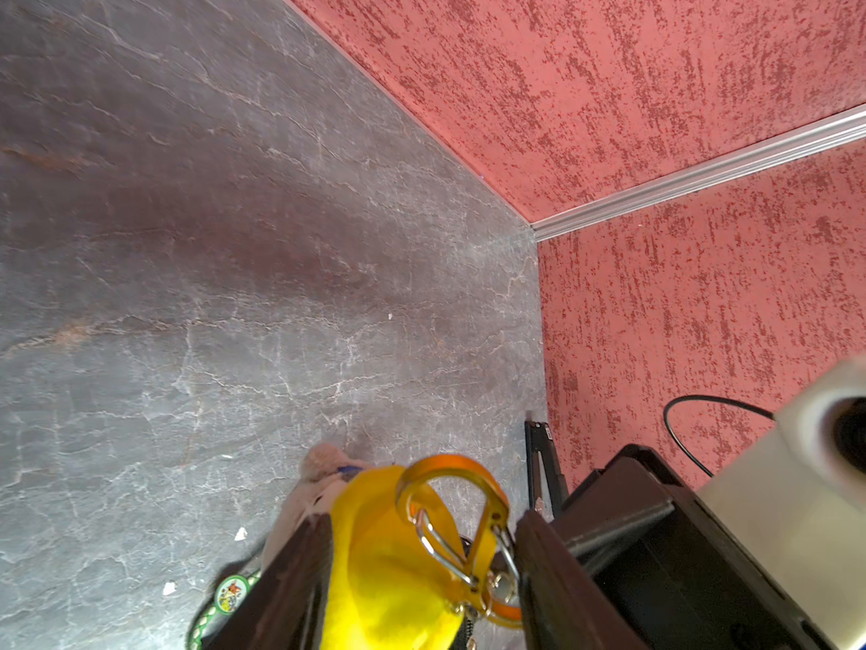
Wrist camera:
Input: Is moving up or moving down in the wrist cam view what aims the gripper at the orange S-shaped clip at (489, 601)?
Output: Down.
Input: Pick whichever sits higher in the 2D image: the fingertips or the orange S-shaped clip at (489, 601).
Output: The fingertips.
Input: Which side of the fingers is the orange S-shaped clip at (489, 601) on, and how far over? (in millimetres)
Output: 20 mm to the right.
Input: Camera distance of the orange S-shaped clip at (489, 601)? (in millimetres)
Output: 107 mm.
